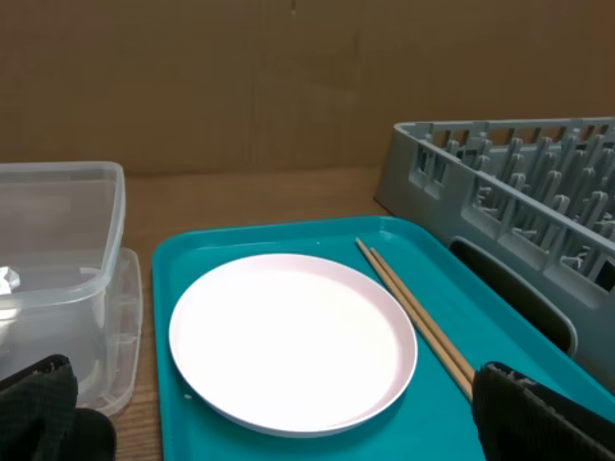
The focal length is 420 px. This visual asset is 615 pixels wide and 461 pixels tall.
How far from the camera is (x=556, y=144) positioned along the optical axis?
2.050 feet

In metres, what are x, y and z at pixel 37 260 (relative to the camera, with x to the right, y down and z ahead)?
(-0.248, 0.028, 0.363)

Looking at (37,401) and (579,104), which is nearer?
(37,401)

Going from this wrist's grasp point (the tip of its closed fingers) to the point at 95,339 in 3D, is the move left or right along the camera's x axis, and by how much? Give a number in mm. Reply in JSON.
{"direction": "left", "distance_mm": 116}

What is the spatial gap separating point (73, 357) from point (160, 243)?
0.603 ft

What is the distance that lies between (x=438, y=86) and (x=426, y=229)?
29.0 cm

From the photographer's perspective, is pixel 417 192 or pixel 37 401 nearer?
pixel 37 401

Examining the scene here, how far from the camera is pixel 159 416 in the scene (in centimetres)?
26.4

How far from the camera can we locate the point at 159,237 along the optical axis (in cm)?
44.8

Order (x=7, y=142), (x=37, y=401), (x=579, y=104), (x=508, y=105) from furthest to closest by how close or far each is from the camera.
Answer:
(x=579, y=104) → (x=508, y=105) → (x=7, y=142) → (x=37, y=401)

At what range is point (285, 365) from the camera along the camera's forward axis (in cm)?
30.6

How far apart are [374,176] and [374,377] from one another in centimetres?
40.9

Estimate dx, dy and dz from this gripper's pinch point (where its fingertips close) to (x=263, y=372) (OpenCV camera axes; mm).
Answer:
(-24, 68, 204)

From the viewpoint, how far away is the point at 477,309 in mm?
395

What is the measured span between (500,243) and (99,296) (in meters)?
0.350

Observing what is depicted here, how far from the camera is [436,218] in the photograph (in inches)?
18.97

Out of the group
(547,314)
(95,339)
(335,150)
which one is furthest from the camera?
(335,150)

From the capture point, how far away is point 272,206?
1.762 ft

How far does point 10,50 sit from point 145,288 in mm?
339

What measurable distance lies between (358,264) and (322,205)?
0.140 meters

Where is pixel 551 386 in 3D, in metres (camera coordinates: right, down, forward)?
(0.184, 0.118, 0.327)

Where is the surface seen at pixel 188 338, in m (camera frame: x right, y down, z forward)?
(-0.089, 0.081, 0.305)

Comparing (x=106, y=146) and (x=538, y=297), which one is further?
(x=106, y=146)

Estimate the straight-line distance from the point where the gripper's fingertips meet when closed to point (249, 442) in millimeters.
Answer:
190

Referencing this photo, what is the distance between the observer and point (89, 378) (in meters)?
0.255

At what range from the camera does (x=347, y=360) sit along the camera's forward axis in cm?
31.7

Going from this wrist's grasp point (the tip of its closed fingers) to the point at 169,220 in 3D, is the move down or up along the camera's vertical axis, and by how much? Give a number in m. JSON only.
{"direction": "up", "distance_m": 0.045}
